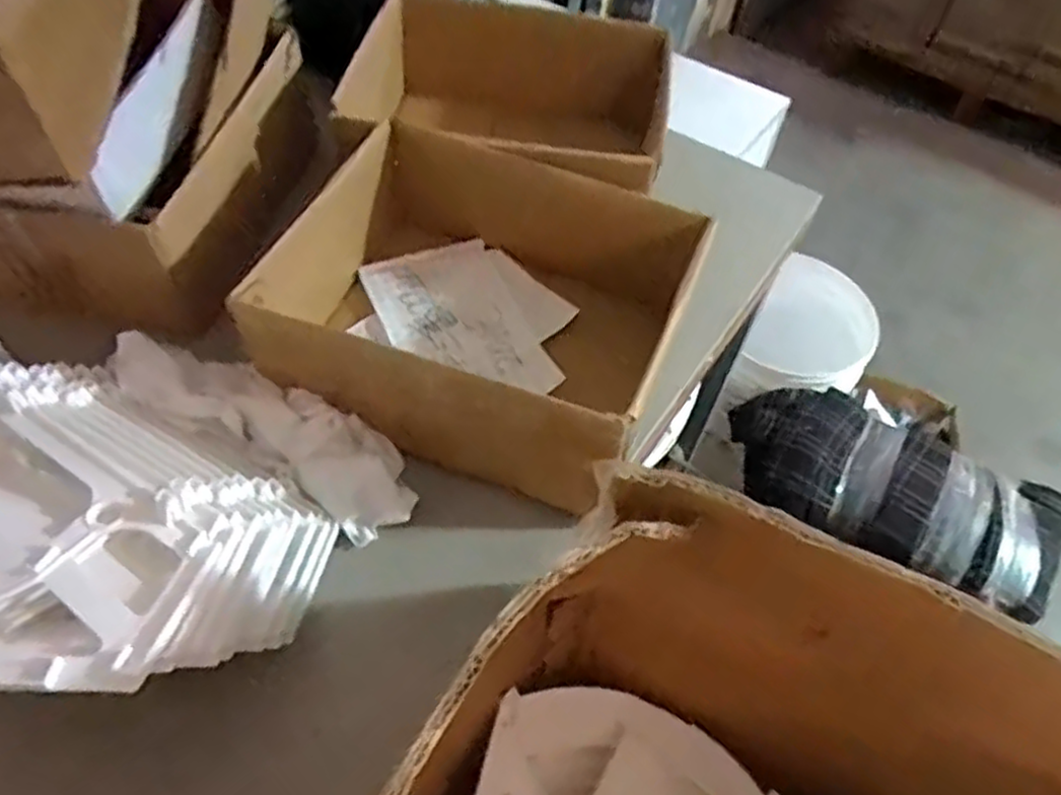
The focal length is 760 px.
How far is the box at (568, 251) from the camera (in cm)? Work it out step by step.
Endpoints: (231, 293), (625, 453)
Real size ≈ 35.4 cm
Size in pixels = √((625 − 231)² + (453 − 293)²) = 425 px
Depth = focal length × real size ÷ size in pixels = 760 × 35.4 ÷ 425 = 63.3 cm
